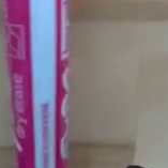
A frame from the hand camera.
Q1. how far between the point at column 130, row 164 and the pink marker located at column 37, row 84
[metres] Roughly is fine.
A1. Just about 0.05 metres.

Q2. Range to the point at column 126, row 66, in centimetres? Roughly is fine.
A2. Its depth is about 11 centimetres.

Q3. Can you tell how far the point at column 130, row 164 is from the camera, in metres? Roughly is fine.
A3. Roughly 0.13 metres.

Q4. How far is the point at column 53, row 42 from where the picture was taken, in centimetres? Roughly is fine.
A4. 9 centimetres from the camera.

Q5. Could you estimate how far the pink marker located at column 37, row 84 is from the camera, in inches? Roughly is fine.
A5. Around 4 inches.

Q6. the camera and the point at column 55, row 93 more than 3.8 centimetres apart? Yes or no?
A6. yes

